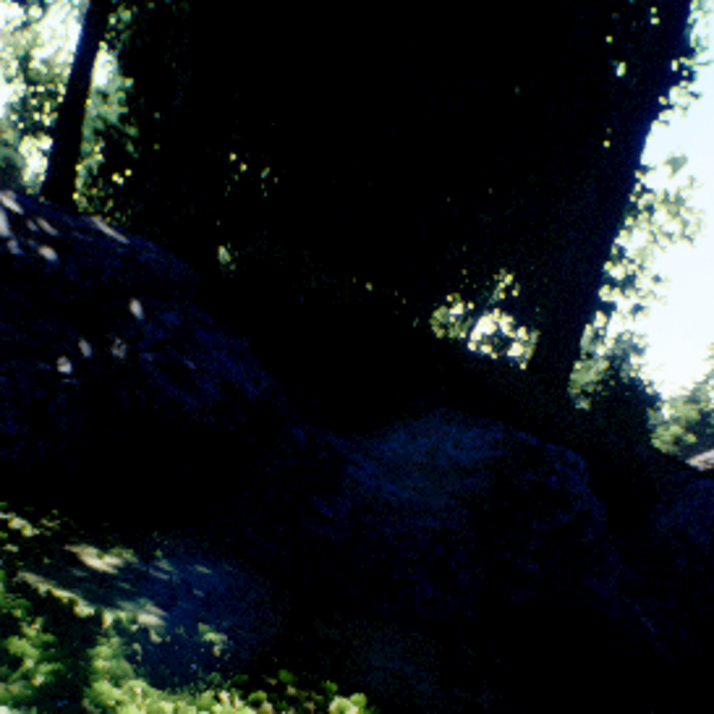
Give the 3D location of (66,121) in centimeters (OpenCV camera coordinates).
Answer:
(-690, -529, 2104)

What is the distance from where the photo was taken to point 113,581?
5.71 meters

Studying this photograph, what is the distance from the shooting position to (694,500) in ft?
40.0

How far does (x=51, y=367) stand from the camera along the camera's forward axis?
8.56 meters

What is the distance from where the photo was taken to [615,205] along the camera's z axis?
15143mm

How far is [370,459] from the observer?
356 inches

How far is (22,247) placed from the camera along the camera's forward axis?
9.66m

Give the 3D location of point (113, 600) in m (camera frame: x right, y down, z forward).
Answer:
(-1.62, 1.62, 5.28)

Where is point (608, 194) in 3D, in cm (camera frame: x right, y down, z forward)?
(419, -253, 1517)

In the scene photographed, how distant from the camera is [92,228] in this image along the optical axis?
1135 cm

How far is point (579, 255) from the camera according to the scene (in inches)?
590

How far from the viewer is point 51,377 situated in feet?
27.7
